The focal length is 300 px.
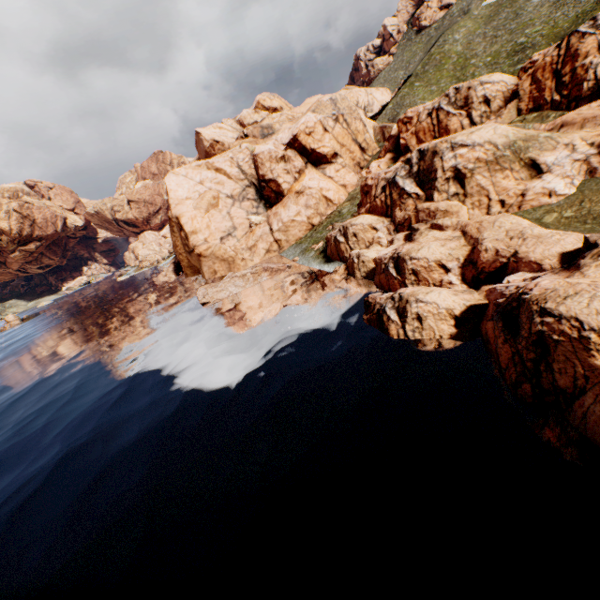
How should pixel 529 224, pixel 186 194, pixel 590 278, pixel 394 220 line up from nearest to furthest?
pixel 590 278 → pixel 529 224 → pixel 394 220 → pixel 186 194

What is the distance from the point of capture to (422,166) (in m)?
28.4

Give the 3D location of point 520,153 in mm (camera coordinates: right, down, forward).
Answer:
(17467, -11608, 23734)

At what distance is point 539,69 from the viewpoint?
1480 inches

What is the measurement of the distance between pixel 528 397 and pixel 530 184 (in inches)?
751

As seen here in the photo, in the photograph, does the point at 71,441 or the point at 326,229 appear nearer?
the point at 71,441

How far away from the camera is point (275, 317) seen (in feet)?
90.4

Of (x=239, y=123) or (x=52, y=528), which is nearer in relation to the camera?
(x=52, y=528)

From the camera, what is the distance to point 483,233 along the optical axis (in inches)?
778

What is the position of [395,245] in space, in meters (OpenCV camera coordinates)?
(8.87, -5.11, 27.95)

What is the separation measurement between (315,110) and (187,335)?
52.9m

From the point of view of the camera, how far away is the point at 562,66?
34438mm

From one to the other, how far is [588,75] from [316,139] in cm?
3840

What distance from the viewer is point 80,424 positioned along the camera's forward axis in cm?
2161

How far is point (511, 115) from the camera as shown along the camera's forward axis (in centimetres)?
3941

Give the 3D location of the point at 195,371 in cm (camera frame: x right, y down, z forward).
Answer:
(-804, 552, 2308)

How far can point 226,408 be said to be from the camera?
1766cm

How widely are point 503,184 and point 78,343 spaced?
53184 millimetres

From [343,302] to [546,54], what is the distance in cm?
4403

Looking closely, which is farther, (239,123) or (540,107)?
(239,123)

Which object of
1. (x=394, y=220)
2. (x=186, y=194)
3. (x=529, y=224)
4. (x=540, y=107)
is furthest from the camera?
(x=186, y=194)

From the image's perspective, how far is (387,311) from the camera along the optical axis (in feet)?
63.1

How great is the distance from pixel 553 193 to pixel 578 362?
17.8 meters
